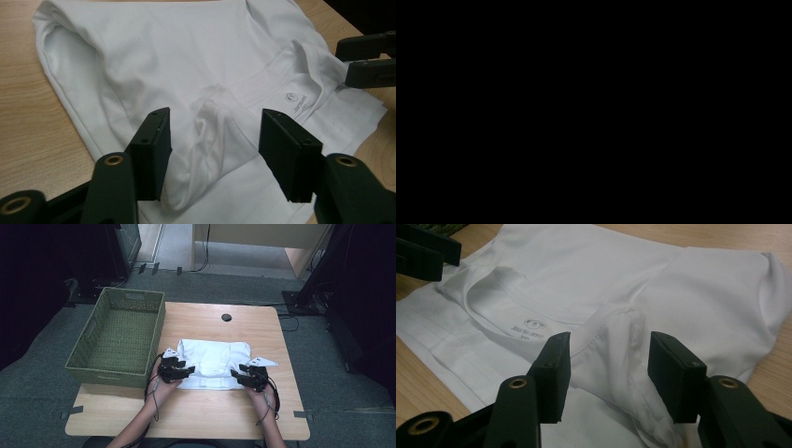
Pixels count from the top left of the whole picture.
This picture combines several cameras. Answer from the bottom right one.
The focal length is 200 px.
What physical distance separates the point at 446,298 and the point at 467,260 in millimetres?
62

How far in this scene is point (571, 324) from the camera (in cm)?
16.1

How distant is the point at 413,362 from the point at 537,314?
106mm

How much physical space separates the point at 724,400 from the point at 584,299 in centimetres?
13.4

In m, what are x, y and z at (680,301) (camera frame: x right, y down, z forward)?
(0.061, -0.024, 0.142)

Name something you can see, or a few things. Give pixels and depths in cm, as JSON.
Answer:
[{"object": "T-shirt", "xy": [615, 345], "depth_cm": 10.7}, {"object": "collar label", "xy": [528, 329], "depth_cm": 16.4}]

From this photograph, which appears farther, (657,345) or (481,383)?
(481,383)

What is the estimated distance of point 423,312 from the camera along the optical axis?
196 mm

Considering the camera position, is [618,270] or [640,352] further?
[618,270]

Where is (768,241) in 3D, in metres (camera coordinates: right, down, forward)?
(0.160, -0.087, 0.185)

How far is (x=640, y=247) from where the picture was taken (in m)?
0.207

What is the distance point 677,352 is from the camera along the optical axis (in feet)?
0.261

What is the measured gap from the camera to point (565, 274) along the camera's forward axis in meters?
0.197

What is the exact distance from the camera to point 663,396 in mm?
85

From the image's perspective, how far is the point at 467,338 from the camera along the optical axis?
168 mm

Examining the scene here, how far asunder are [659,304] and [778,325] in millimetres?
70

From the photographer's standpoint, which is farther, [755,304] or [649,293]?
[649,293]

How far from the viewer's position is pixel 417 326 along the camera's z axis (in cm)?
18.5
